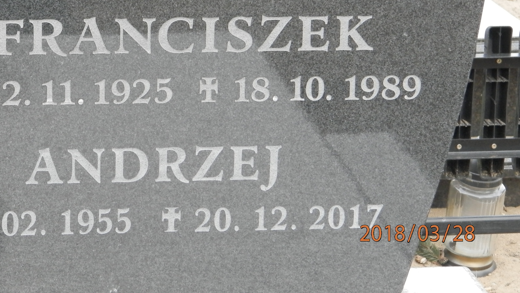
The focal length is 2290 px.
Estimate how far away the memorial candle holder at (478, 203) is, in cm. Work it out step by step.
Endpoints: (480, 161), (465, 266)
True size ≈ 18.3 cm
Size in pixels = sqrt((480 - 465)^2 + (266 - 161)^2) = 106 px
Depth = focal length * true size / size in pixels = 2290 * 18.3 / 106 = 395.3 cm
